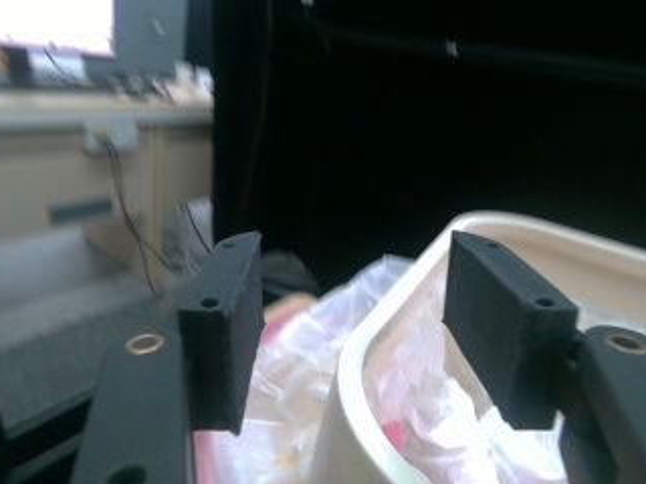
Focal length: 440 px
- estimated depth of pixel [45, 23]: 140 cm
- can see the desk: Yes
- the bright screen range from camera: 133 cm
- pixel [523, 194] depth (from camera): 111 cm
